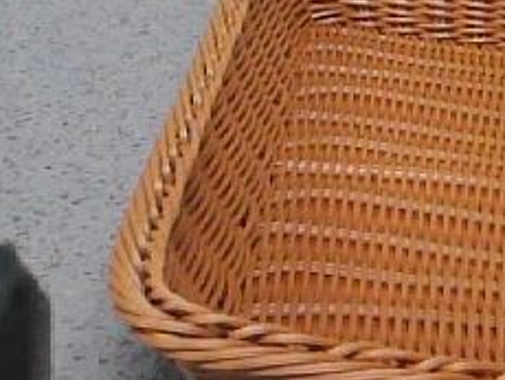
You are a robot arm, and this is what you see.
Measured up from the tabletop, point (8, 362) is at 7.8 in.
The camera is 10.7 in above the tabletop.
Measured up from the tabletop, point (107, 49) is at 0.0 in.
